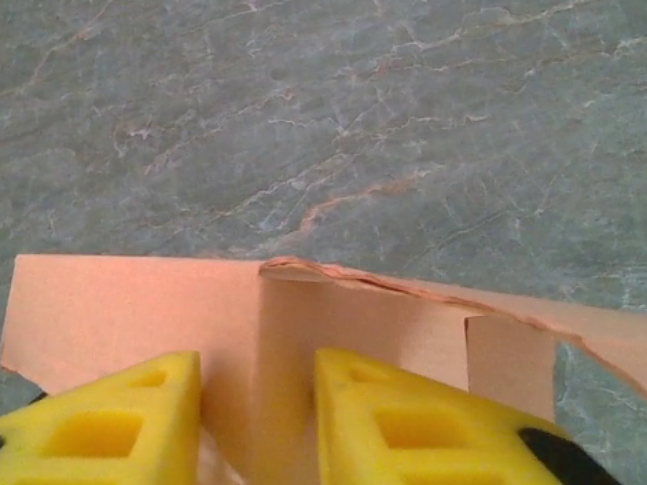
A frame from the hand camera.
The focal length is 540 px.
Input: Distance from the end of the fingers to the paper box at pixel (88, 318), please.
Output: The paper box at pixel (88, 318) is 6.0 centimeters away.
